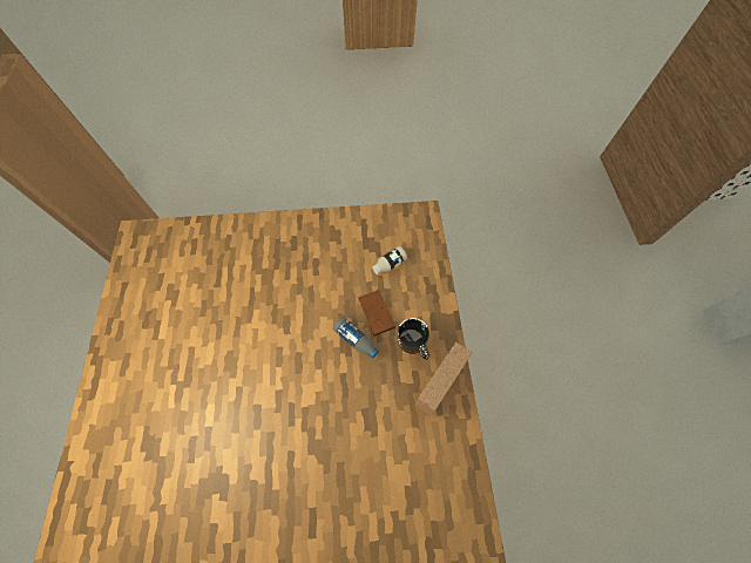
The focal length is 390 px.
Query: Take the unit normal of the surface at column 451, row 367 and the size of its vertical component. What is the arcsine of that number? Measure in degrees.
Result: 90
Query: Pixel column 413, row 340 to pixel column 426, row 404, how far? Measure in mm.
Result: 218
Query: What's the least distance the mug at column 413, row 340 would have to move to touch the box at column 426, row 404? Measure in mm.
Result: 36
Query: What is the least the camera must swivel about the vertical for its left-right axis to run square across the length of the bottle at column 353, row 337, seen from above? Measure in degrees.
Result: 49
